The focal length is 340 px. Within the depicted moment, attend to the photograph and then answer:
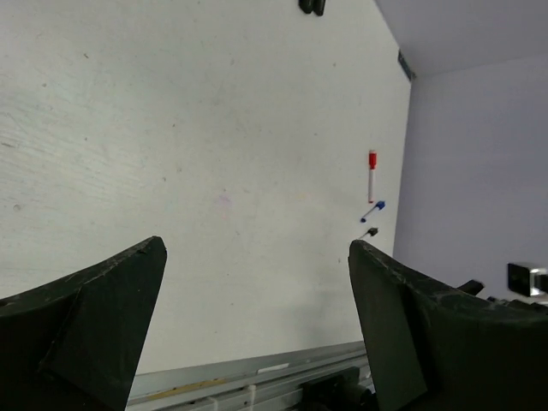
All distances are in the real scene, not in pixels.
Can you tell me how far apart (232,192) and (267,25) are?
8.97 inches

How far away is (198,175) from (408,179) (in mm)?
690

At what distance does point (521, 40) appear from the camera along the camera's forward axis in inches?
29.05

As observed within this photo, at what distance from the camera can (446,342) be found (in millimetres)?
67

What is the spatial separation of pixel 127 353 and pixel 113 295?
0.024m

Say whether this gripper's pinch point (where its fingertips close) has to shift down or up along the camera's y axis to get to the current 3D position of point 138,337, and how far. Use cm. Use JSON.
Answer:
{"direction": "down", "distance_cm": 3.1}

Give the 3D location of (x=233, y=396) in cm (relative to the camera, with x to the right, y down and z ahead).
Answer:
(-4.4, 23.9, 42.5)

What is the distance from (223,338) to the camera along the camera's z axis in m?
0.402

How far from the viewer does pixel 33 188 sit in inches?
9.73

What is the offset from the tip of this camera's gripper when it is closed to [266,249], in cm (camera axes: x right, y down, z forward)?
(0.4, 3.9, 30.9)

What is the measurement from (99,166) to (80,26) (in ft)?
0.369

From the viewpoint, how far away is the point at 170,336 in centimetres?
34.4

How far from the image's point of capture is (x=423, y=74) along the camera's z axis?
36.23 inches

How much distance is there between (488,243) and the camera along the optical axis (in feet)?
2.449

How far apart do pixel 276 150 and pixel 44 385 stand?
415 mm

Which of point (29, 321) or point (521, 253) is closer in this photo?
point (29, 321)

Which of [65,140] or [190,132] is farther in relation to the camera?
[190,132]

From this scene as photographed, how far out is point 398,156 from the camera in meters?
0.835

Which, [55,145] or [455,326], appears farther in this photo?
[55,145]

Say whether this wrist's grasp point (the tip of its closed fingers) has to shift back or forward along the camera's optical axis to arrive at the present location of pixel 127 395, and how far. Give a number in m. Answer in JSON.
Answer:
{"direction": "back", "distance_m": 0.036}

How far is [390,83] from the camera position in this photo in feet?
2.544

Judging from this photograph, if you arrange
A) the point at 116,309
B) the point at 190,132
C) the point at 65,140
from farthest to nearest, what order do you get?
the point at 190,132, the point at 65,140, the point at 116,309

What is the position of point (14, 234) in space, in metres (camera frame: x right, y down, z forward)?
(-0.182, 0.018, 0.239)

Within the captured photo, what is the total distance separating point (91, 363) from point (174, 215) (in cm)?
25.9

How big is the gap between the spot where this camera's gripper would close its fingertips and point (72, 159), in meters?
0.199

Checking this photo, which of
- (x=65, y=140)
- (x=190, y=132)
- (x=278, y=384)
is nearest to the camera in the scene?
(x=65, y=140)

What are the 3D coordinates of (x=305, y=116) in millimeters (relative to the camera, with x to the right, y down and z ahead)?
(58, -142, 515)
